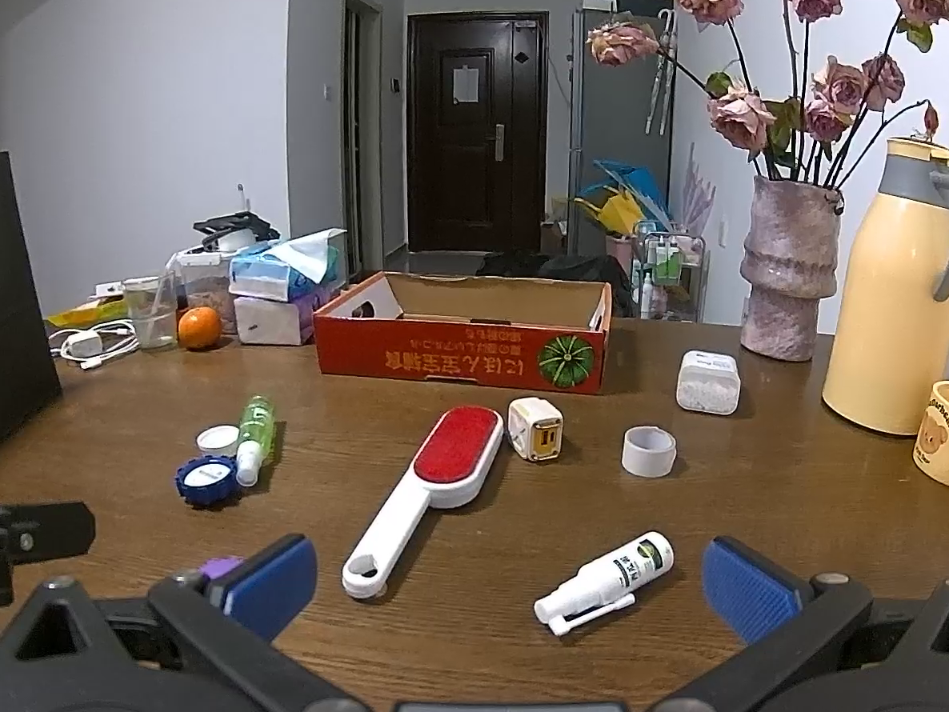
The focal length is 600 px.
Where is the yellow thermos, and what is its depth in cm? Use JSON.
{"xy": [891, 311], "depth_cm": 50.6}
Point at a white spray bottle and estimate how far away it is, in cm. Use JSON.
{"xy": [609, 581], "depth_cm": 33.0}
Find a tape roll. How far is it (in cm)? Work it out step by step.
Location: (649, 451)
Edge pixels: (623, 448), (676, 456)
Apparent span = sqrt((676 - 623)^2 + (456 - 448)^2) = 54 px
Actual span: about 4.4 cm
Distance = focal length * actual span / apparent span = 600 * 4.4 / 54 = 48.9 cm
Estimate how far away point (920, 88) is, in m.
0.667
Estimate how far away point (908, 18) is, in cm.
42.2
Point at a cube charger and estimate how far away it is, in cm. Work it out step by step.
Location: (537, 429)
Edge pixels: (535, 398), (535, 462)
Apparent span = 462 - 398 = 64 px
Actual span: about 5.5 cm
Distance = focal length * actual span / apparent span = 600 * 5.5 / 64 = 51.6 cm
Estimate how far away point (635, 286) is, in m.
2.287
